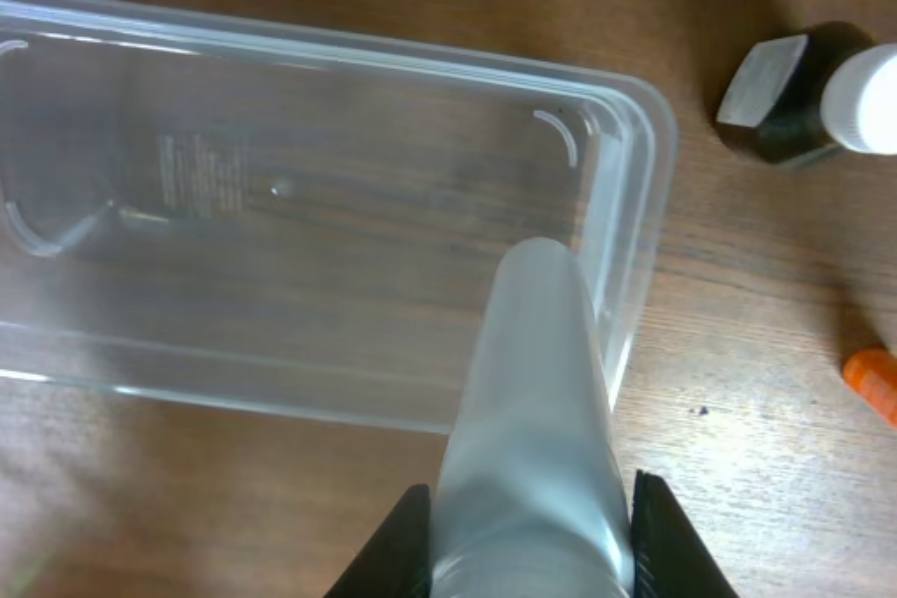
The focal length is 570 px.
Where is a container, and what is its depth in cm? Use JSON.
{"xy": [247, 192], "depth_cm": 28.5}
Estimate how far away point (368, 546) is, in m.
0.072
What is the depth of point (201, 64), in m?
0.264
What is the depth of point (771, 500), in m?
0.347
